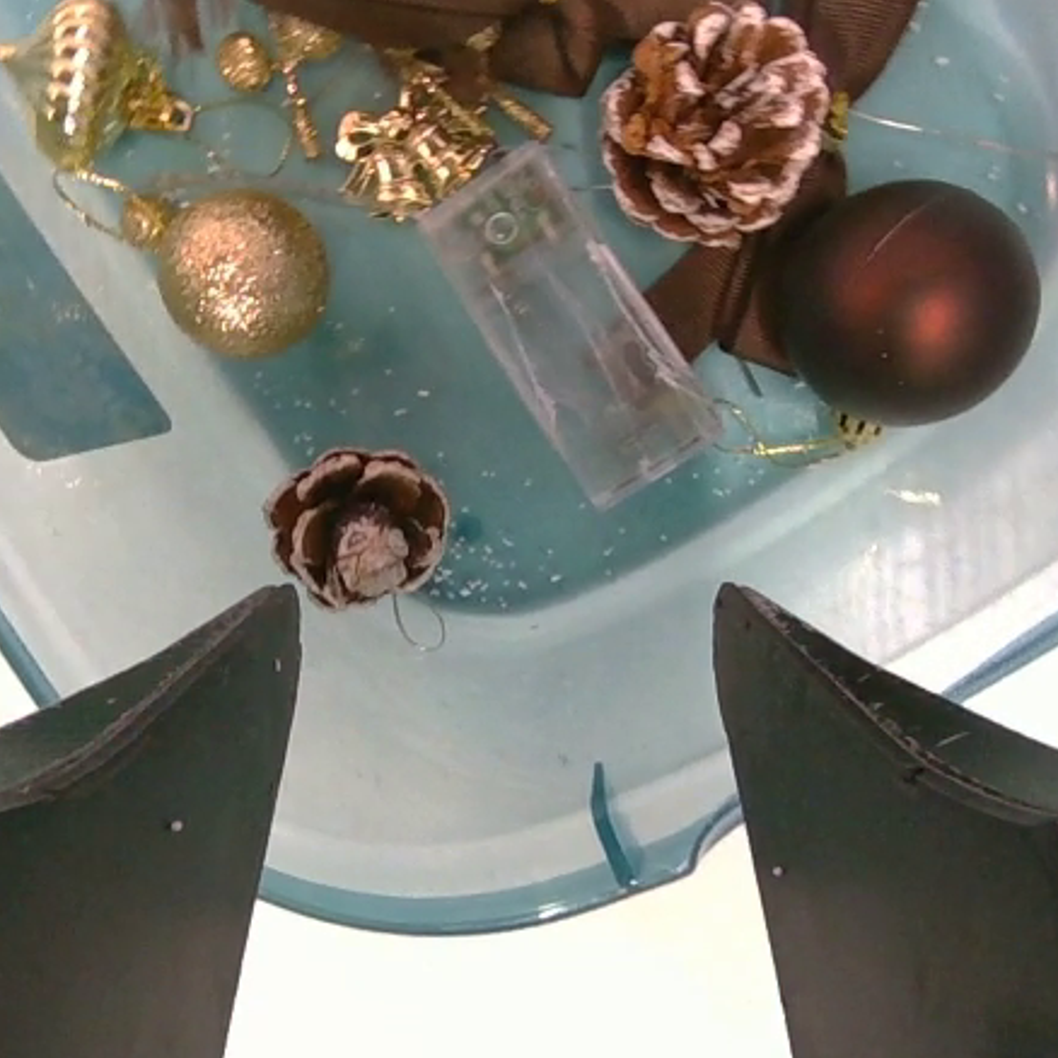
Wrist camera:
For the pine cone at pixel (711, 121), the width is 4.1 centimeters.
The camera depth at the pine cone at pixel (711, 121) is 18.3 centimeters.
